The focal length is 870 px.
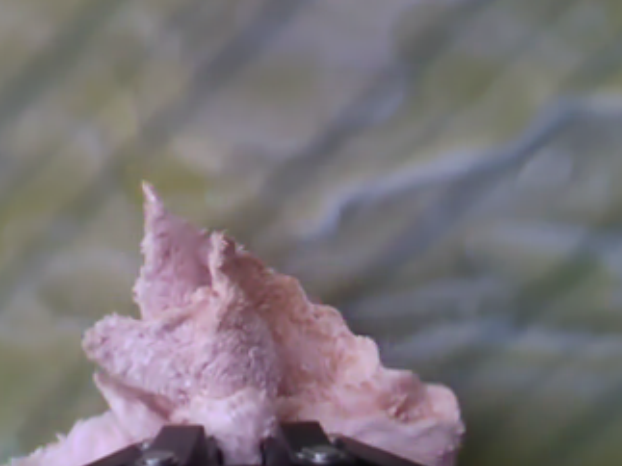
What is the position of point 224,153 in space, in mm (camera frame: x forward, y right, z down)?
(268, -27, -25)

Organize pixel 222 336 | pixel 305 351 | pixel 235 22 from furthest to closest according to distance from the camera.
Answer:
pixel 235 22, pixel 305 351, pixel 222 336

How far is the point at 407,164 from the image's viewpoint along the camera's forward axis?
26.8 cm

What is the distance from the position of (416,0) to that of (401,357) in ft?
0.360

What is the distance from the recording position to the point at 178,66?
0.869 feet

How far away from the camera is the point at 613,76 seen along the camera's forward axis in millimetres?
263

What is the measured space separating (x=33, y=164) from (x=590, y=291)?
6.97 inches

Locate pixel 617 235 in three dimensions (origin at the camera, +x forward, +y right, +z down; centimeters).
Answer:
(27.0, 9.2, 0.1)

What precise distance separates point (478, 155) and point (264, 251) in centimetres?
7.2

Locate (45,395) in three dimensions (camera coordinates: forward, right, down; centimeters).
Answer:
(28.1, -8.6, 5.3)

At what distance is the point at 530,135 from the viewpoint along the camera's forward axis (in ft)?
0.874

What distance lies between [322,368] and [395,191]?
3.07 inches

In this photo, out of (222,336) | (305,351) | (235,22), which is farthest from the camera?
(235,22)

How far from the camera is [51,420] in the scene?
11.10 inches

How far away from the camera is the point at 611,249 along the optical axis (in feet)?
0.889

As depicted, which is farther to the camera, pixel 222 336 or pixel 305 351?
pixel 305 351

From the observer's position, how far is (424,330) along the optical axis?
276 mm

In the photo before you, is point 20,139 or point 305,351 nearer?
point 305,351

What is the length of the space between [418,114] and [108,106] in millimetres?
96

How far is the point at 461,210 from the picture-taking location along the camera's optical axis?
0.270 metres

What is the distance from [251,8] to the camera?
0.262m

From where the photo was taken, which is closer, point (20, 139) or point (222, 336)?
point (222, 336)

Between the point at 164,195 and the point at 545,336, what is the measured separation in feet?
0.413
